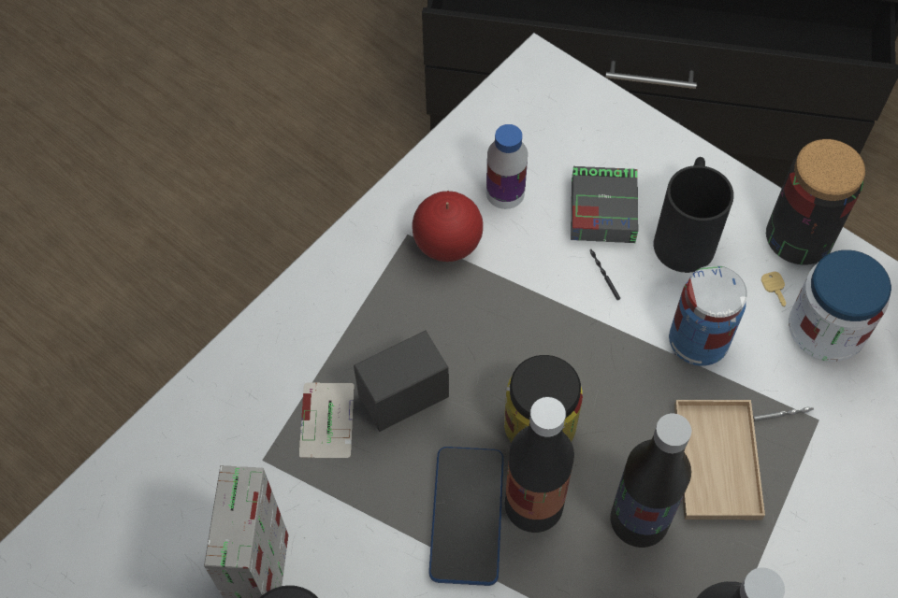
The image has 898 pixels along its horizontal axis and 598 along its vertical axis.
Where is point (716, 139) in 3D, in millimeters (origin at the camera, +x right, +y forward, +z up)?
(512, 2395, 306)

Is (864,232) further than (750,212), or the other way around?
(864,232)

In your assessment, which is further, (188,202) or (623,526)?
(188,202)

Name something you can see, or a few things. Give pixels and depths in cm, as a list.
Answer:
- phone [467, 516]: 126.4 cm
- key [774, 285]: 139.7 cm

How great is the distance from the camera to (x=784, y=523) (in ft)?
4.156

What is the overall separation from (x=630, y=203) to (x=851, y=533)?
431 mm

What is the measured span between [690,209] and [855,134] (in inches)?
40.73

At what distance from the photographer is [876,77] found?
2.162m

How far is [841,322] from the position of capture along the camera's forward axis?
1280 millimetres

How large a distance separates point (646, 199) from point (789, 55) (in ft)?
2.747

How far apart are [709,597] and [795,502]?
0.294 meters

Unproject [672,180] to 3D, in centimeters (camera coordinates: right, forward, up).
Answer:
(23.9, 133.9, 12.7)

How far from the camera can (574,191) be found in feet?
4.699

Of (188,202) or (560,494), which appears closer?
(560,494)

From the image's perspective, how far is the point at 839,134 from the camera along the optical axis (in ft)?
7.615

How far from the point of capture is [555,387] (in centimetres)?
123.2

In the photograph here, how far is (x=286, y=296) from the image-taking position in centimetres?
139.9

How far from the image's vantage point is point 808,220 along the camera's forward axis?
133.2 cm
